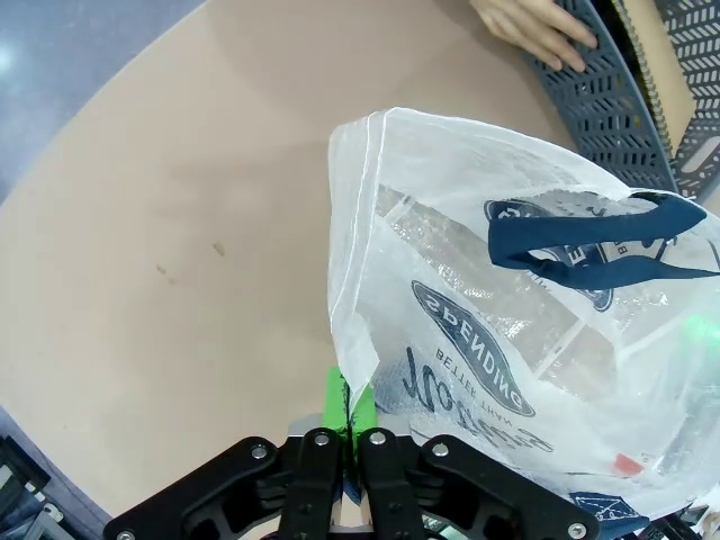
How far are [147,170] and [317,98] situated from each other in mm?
160

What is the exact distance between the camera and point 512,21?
263mm

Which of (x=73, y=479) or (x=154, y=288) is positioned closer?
(x=154, y=288)

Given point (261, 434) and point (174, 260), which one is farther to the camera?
point (261, 434)

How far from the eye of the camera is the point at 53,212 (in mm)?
310

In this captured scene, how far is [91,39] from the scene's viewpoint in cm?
98.9

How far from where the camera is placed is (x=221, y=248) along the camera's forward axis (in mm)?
341

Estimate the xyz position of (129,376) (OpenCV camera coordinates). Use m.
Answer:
(-0.231, 0.101, 0.358)

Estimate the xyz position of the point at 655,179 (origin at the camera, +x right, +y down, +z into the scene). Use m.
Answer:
(0.236, -0.077, 0.260)

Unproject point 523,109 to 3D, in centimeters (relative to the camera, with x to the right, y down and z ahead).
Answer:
(15.3, -15.5, 33.9)

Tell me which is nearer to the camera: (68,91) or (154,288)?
(154,288)

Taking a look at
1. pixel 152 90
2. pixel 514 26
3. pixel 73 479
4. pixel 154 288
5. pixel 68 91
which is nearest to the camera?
pixel 514 26

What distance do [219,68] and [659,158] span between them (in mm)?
360

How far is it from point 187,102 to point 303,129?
0.105 meters

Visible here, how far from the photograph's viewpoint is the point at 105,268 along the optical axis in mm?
330

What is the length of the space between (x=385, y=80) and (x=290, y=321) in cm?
22.8

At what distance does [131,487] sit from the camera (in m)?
0.390

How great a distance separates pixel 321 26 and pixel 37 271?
0.358 meters

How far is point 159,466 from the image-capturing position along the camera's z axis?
38.6cm

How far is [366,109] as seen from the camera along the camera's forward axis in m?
0.325

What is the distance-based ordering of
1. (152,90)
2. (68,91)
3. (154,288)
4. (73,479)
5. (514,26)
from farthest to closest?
(68,91)
(73,479)
(154,288)
(152,90)
(514,26)

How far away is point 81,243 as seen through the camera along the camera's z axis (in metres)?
0.321

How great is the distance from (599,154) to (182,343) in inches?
16.81
